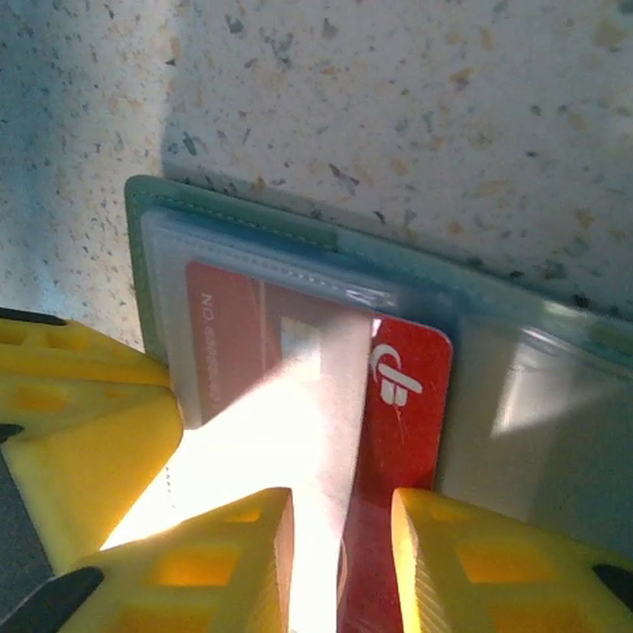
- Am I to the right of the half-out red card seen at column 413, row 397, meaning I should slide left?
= no
